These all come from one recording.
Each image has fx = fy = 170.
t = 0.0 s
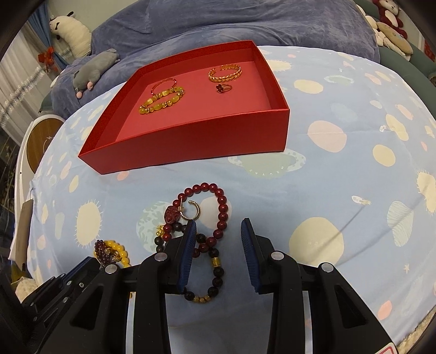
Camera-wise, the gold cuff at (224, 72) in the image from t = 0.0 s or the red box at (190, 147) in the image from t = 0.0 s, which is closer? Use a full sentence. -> When the gold cuff at (224, 72) in the image from t = 0.0 s and the red box at (190, 147) in the image from t = 0.0 s are compared by distance to the camera, the closer is the red box.
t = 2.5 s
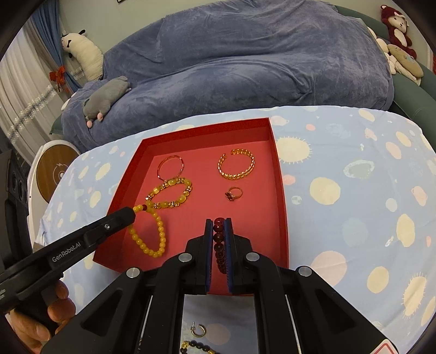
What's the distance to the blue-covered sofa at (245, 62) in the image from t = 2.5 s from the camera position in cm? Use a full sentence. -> From the lens, the blue-covered sofa at (245, 62) in the image from t = 2.5 s is about 69.4 centimeters away.
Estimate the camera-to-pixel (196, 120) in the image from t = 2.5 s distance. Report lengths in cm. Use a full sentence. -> The z-distance from the camera to pixel (196, 120) in the image from t = 2.5 s is 37.9 centimeters.
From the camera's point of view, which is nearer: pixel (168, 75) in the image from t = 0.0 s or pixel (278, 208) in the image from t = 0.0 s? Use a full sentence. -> Of pixel (168, 75) in the image from t = 0.0 s and pixel (278, 208) in the image from t = 0.0 s, the camera is closer to pixel (278, 208) in the image from t = 0.0 s.
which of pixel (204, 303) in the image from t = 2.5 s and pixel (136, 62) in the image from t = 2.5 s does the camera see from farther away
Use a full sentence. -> For pixel (204, 303) in the image from t = 2.5 s versus pixel (136, 62) in the image from t = 2.5 s, the deeper object is pixel (136, 62) in the image from t = 2.5 s.
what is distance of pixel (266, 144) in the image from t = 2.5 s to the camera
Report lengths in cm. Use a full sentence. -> Pixel (266, 144) in the image from t = 2.5 s appears at a camera distance of 27.4 centimeters.
